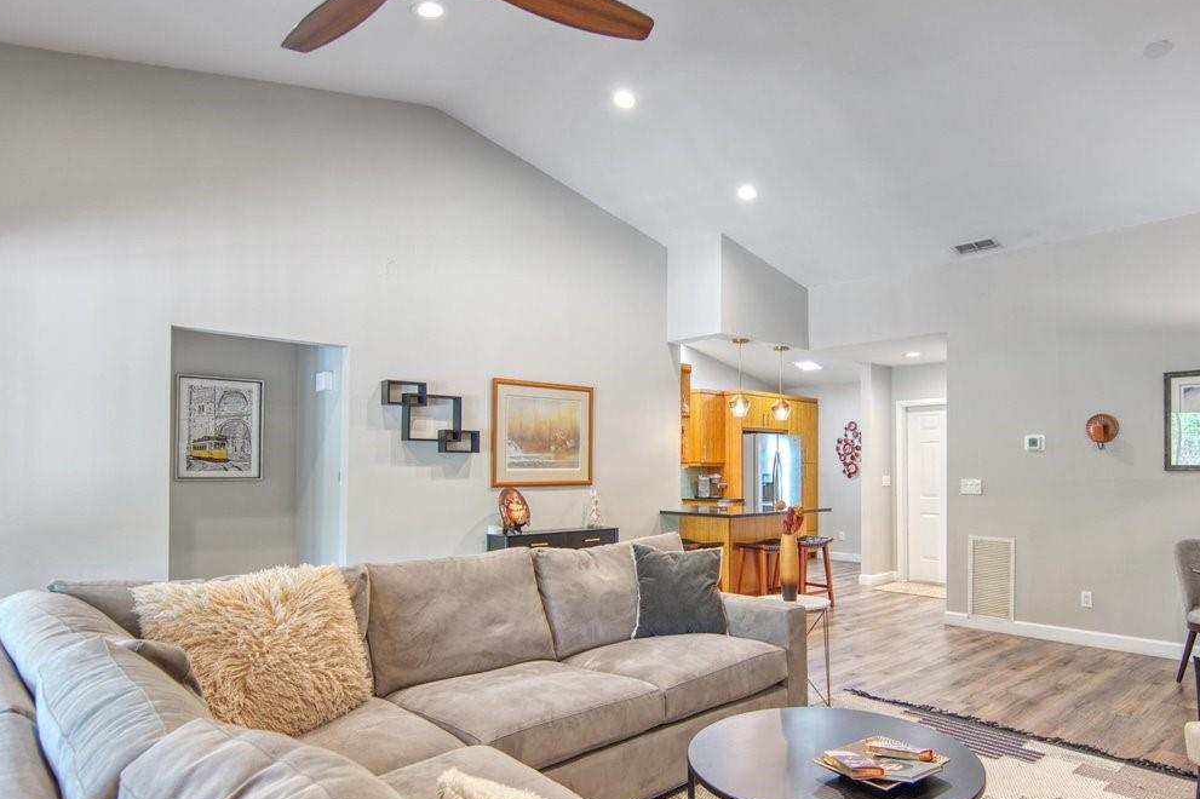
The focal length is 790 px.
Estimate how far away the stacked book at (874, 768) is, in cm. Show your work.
Edges: (815, 763), (947, 758)
Physical size ≈ 33.4 cm
Size in the image = √((947 - 815)² + (763 - 758)²) = 132 px
Distance from the camera = focal length · physical size / size in the image = 790 · 33.4 / 132 = 199.9 cm
